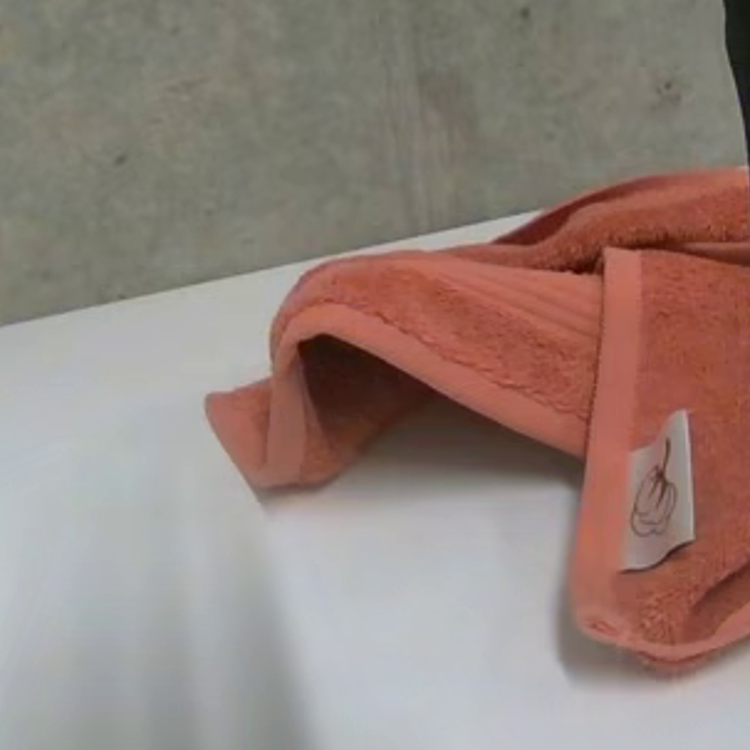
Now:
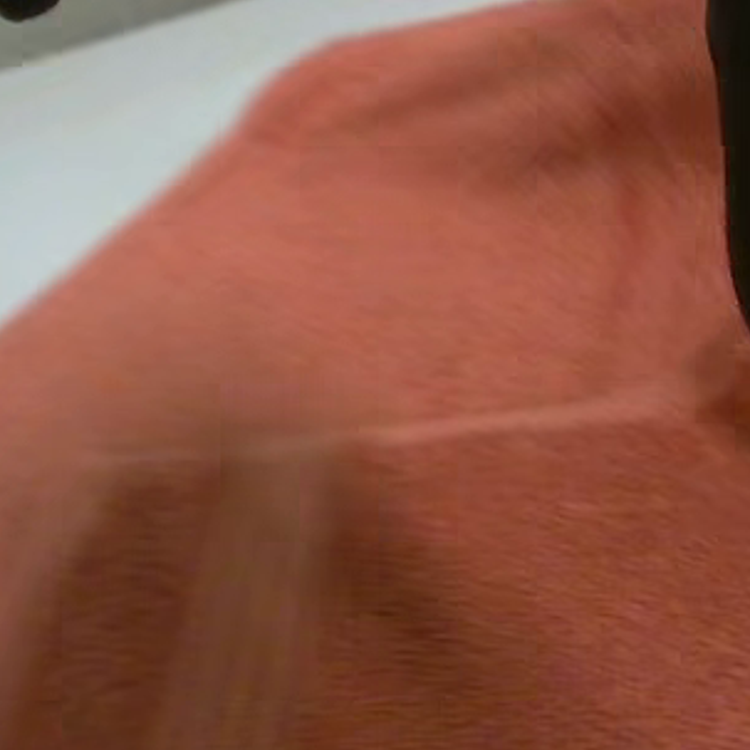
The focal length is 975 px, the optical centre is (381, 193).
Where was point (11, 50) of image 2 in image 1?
[296, 247]
